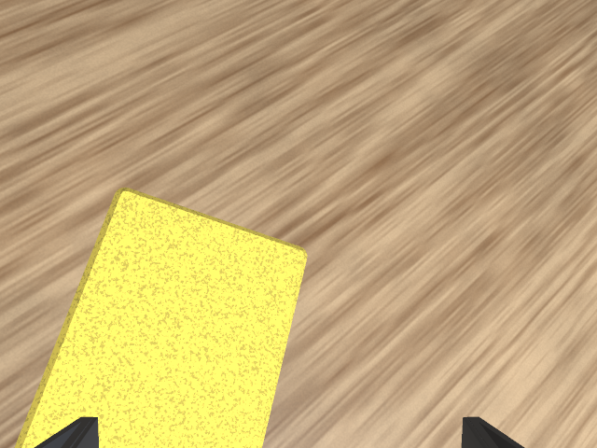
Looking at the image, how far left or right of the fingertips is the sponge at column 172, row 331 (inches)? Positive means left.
1.3
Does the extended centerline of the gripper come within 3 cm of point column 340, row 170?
nope
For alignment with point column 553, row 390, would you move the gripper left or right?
right
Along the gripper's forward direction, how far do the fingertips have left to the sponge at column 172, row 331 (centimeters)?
4.6
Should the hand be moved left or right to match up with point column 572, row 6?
right
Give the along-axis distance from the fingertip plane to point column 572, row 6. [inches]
8.5
